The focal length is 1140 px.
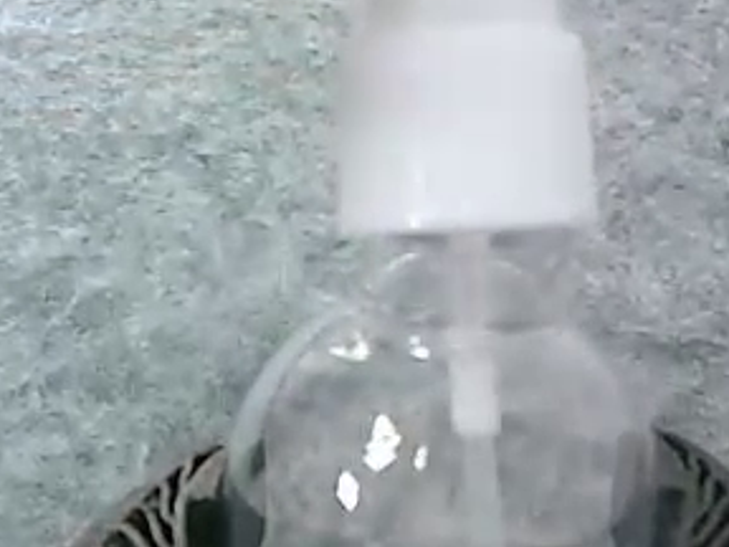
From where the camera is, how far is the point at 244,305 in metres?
0.250

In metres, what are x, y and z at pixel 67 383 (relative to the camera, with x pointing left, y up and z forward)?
(0.059, -0.022, 0.238)

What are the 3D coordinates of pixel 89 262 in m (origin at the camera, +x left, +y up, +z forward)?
(0.059, 0.003, 0.256)

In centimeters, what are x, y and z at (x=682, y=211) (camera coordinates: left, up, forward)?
(-7.8, 1.5, 27.4)

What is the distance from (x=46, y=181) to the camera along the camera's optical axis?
270mm

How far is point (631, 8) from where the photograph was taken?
1.043 feet

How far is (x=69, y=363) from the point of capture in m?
0.241

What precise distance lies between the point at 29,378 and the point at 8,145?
0.066 metres

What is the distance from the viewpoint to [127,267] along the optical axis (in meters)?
0.255

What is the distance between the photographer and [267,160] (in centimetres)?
27.4

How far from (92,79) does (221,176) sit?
0.047m

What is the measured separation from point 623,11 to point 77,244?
16.4 cm

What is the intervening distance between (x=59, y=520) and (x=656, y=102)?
178 millimetres

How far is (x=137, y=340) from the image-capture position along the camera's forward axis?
0.244 m

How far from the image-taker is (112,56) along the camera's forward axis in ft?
0.966

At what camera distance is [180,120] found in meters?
0.281
